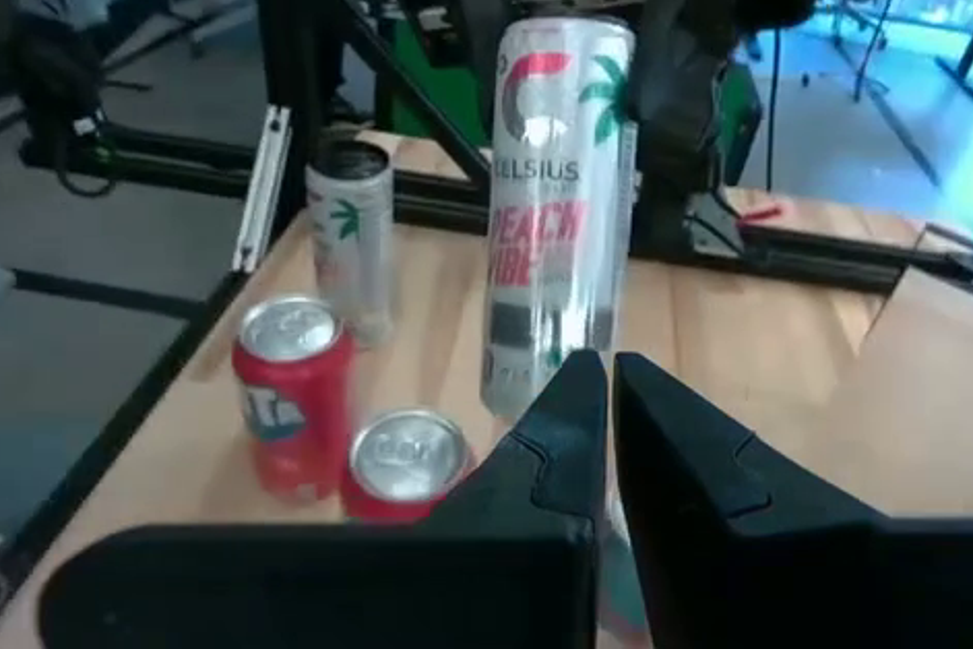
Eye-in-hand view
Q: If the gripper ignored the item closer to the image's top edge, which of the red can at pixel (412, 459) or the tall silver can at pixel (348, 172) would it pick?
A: the red can
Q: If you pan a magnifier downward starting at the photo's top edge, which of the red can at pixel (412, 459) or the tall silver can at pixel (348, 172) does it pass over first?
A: the tall silver can
